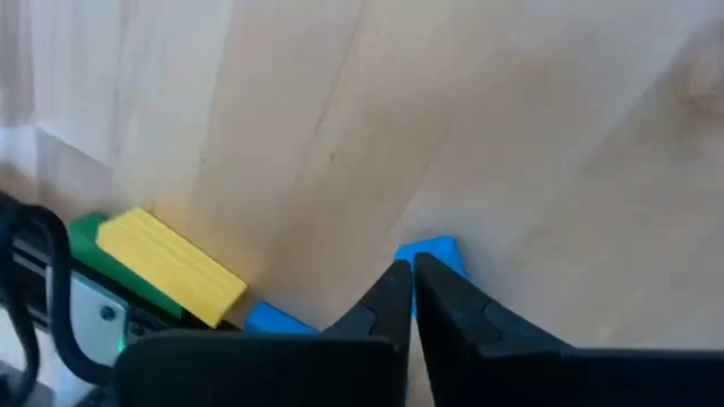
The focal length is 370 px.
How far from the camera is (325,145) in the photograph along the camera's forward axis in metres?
0.153

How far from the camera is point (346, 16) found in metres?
0.129

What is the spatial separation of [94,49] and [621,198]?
22.7 cm

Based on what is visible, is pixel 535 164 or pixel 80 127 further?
pixel 80 127

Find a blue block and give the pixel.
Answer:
(439, 251)

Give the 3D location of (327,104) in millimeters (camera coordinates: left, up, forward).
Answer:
(15, 41, 145)

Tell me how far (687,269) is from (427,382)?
12.7 centimetres

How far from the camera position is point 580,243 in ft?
0.463

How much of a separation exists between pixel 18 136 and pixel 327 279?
188 millimetres

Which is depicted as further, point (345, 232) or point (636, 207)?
point (345, 232)

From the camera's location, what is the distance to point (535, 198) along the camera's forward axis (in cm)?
13.9

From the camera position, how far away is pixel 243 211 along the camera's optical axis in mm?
179

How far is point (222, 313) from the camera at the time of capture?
7.34 inches

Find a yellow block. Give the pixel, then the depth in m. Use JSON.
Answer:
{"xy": [170, 268], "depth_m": 0.188}

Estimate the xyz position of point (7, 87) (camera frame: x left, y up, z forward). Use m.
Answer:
(0.184, 0.062, 0.187)

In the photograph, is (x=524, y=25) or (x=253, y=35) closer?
(x=524, y=25)

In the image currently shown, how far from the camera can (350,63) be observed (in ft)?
0.446

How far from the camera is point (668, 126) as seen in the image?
0.385 feet
